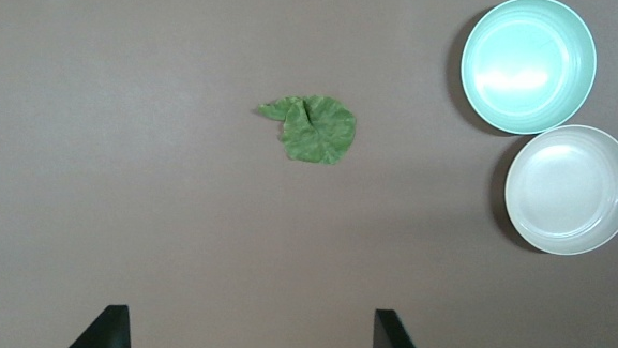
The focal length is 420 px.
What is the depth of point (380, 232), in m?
0.651
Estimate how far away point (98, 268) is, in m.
0.656
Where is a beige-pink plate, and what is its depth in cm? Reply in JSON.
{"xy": [566, 188], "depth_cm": 63.3}
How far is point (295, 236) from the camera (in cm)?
65.1
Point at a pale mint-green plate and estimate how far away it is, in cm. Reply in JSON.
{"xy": [529, 64], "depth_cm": 61.8}
